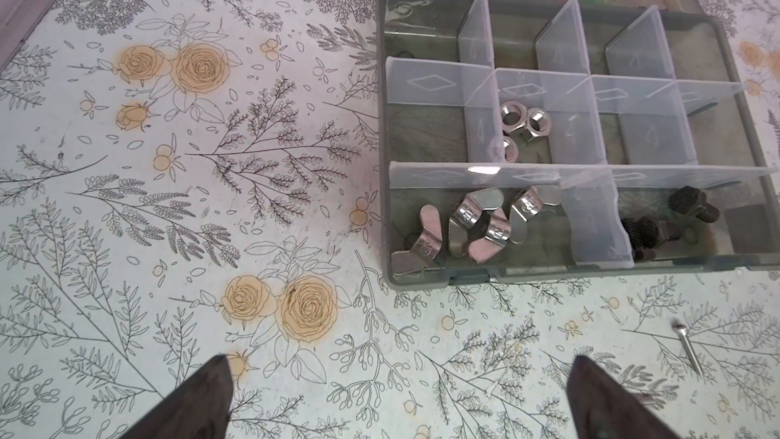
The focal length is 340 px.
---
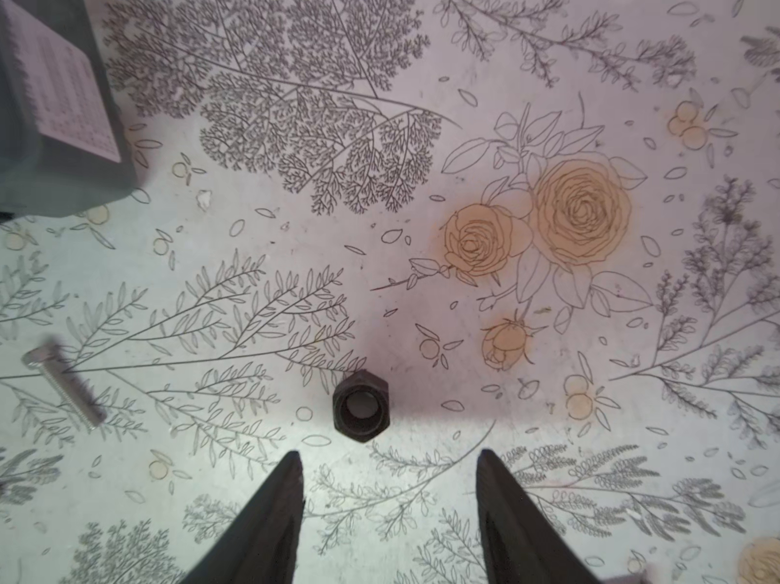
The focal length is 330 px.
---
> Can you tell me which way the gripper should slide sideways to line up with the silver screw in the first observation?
right
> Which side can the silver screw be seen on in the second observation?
left
